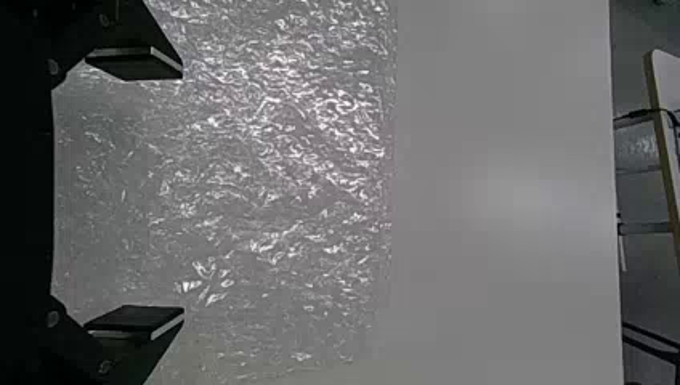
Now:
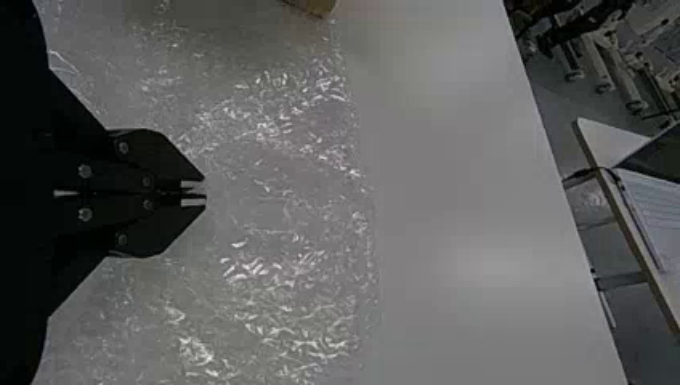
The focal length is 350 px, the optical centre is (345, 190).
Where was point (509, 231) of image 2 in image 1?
[543, 165]
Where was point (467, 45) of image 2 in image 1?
out of view
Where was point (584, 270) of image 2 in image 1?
[610, 212]
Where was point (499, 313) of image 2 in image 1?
[516, 239]
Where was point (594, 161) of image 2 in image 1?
[657, 101]
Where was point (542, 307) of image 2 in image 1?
[559, 239]
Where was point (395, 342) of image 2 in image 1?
[415, 250]
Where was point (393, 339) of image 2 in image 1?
[414, 247]
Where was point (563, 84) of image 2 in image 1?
[648, 5]
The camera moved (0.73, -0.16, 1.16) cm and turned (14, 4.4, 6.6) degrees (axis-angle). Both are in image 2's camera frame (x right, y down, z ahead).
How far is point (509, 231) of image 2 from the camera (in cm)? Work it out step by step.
Match in image 1: (543, 165)
Lens distortion: small
Corrected for the turn = (543, 165) rotated by (-14, -4.4, -6.6) degrees = (511, 230)
Disparity in x = 511 - 509 = 2 px, too small to triangulate
Depth ≈ 35.2 cm
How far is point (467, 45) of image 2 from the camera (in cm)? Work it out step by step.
Match in image 1: out of view, so can't triangulate
Depth ≈ 47.0 cm
